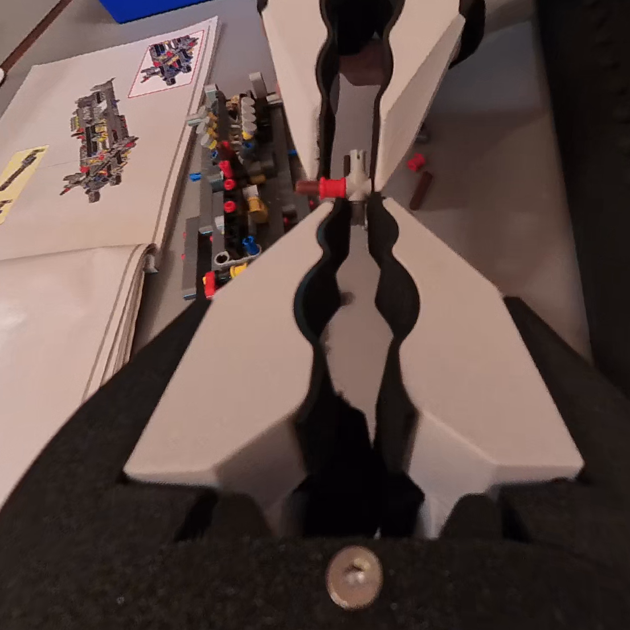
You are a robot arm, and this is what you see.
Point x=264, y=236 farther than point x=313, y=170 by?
Approx. 0.108 m
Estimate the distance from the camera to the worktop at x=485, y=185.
Approx. 0.229 m
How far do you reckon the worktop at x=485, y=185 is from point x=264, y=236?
Approx. 0.123 m
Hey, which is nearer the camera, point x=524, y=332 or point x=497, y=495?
Point x=497, y=495
